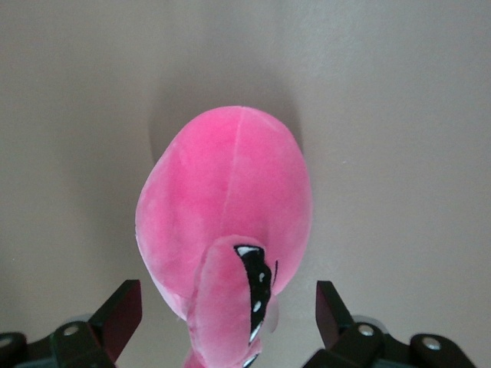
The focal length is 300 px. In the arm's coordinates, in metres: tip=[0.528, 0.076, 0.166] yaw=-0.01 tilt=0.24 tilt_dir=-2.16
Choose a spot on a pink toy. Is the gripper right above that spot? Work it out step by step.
Pink toy: at (224, 208)
Where the gripper would land: (229, 299)
Error right in the image ≈ -0.005 m
Error up in the image ≈ 0.044 m
Image right, in the arm's axes = (cos(yaw), sin(yaw)) = (cos(-0.01), sin(-0.01)) = (1.000, -0.010)
Image up, in the arm's axes = (-sin(yaw), cos(yaw)) = (0.010, 1.000)
Move = error right × image right + error up × image up = -0.005 × (1.000, -0.010) + 0.044 × (0.010, 1.000) = (-0.005, 0.044) m
New position = tip + move = (0.528, 0.076) + (-0.005, 0.044) = (0.523, 0.120) m
Distance to move = √((-0.005)² + 0.044²) = 0.044 m
Lined up (within 0.02 m)? 0.044 ≥ 0.02, so no
